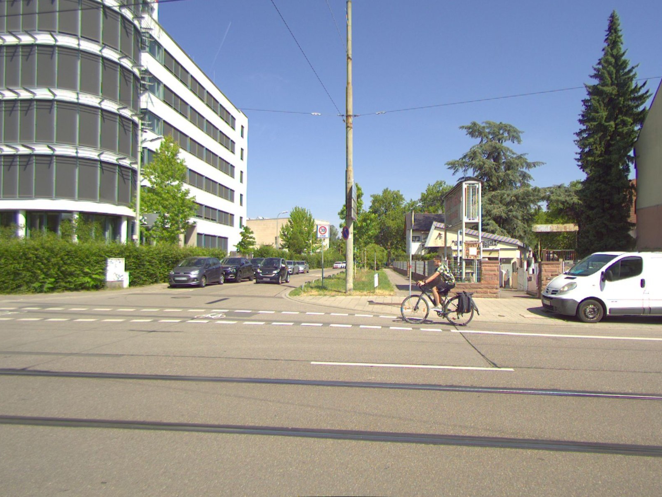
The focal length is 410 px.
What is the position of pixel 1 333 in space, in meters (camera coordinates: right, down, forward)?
(-6.44, 1.60, 8.21)

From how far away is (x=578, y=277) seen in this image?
11231 millimetres

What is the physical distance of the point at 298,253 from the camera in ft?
231

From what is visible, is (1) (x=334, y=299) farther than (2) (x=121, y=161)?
No

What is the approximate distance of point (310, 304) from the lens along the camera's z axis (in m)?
13.5

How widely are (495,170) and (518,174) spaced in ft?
15.0

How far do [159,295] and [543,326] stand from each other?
42.4 ft

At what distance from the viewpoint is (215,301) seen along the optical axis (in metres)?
14.1

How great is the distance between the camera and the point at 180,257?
24.2 metres

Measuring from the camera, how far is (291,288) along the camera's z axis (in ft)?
61.5

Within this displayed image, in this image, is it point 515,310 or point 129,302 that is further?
point 129,302

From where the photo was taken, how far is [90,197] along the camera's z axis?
2519 centimetres

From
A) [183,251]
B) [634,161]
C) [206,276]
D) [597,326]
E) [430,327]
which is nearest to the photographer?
[430,327]

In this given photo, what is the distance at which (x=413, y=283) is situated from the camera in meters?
22.6

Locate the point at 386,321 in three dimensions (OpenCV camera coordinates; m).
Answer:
(1.40, 1.77, 10.20)

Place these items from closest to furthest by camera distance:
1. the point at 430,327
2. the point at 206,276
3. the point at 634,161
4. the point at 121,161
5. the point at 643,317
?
1. the point at 430,327
2. the point at 643,317
3. the point at 206,276
4. the point at 121,161
5. the point at 634,161

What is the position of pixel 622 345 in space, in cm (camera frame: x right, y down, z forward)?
(550, 176, 748)

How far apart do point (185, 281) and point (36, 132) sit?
13.6 metres

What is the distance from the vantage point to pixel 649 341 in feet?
26.3

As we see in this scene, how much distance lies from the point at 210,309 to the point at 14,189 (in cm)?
2003

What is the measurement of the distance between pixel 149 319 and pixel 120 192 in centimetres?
1974

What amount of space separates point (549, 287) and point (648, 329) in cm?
261

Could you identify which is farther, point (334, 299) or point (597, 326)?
point (334, 299)
